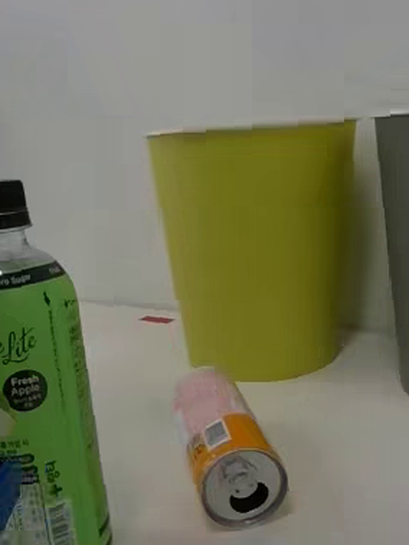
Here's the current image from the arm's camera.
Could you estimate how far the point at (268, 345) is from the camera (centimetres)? 51 cm
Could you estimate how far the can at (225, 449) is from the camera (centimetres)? 31 cm
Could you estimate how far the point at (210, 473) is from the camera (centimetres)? 31 cm
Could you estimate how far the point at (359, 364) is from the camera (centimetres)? 54 cm
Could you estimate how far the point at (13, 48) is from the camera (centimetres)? 83 cm
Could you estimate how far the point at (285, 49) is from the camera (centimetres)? 60 cm
